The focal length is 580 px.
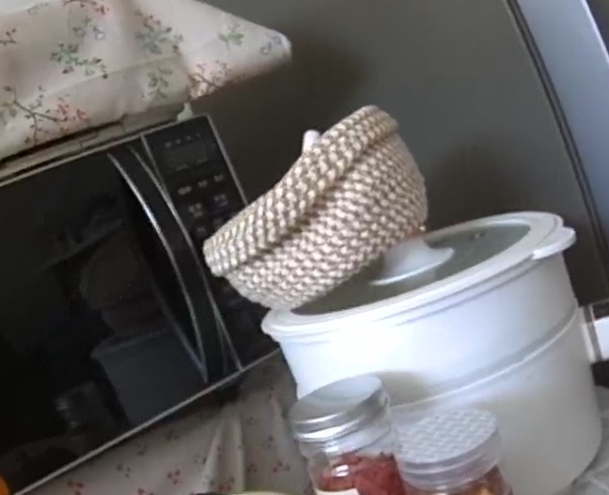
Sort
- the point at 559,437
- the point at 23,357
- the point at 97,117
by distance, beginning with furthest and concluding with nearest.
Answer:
the point at 97,117
the point at 23,357
the point at 559,437

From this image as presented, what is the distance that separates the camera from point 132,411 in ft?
1.927

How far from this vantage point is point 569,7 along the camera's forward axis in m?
0.554

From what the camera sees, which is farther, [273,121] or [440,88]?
[273,121]

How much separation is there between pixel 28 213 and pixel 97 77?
13.7 cm

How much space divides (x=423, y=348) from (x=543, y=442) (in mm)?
112

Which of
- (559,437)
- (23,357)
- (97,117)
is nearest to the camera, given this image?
(559,437)

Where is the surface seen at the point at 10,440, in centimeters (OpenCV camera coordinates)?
(-24.0, 15.4, 51.5)

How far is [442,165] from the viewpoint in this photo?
2.368 feet

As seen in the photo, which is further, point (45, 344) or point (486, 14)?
point (486, 14)

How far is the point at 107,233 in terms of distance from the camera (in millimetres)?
593

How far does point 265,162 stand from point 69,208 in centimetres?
36.7

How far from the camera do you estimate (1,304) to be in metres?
0.528

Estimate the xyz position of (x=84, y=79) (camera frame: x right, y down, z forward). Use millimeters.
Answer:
(-187, -154, 579)

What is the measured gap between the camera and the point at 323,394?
40.5cm

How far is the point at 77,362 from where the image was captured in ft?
1.847

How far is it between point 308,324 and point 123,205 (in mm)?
239

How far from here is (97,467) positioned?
0.586 meters

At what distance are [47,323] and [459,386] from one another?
0.339 metres

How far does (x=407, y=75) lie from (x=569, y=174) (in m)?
0.200

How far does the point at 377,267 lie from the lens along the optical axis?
0.512 meters

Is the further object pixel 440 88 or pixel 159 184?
pixel 440 88

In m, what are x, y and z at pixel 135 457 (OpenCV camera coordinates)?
(-0.157, 0.195, 0.611)
